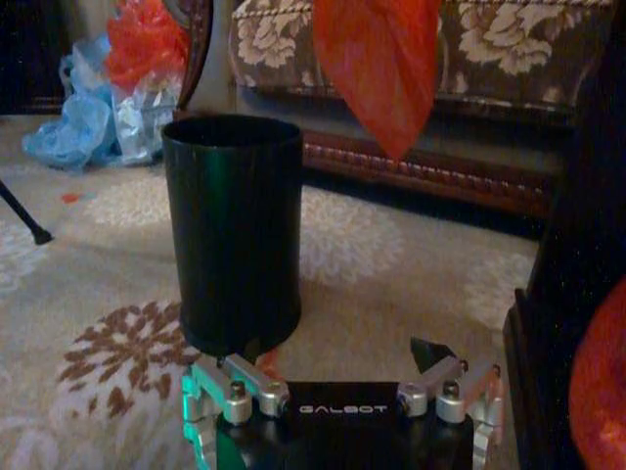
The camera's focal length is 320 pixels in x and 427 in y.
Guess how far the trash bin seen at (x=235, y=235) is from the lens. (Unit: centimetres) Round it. Around 46 centimetres.
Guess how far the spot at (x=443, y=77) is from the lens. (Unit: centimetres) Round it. Around 74 centimetres.
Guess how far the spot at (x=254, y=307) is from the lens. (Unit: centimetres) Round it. Around 51 centimetres.
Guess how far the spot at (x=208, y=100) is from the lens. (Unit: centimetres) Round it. Around 110 centimetres.
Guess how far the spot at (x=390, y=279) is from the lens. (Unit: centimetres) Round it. Around 73 centimetres.
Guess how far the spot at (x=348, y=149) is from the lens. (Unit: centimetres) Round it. Around 97 centimetres.
